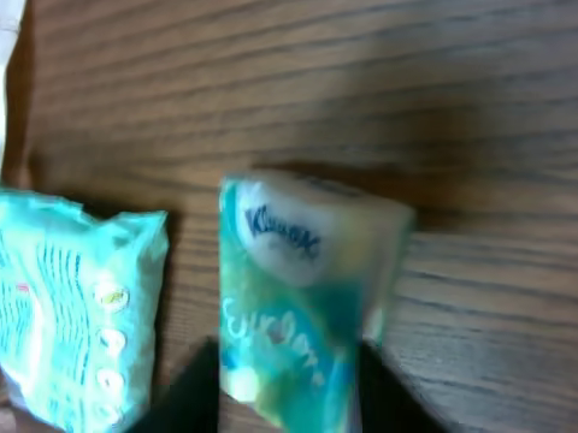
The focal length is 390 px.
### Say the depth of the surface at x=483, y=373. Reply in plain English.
About 12.7 cm.

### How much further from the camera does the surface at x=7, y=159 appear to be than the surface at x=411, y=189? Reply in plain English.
4.8 cm behind.

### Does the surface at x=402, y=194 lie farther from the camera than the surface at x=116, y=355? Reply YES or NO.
NO

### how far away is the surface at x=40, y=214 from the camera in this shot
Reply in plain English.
Estimated at 13.1 cm.

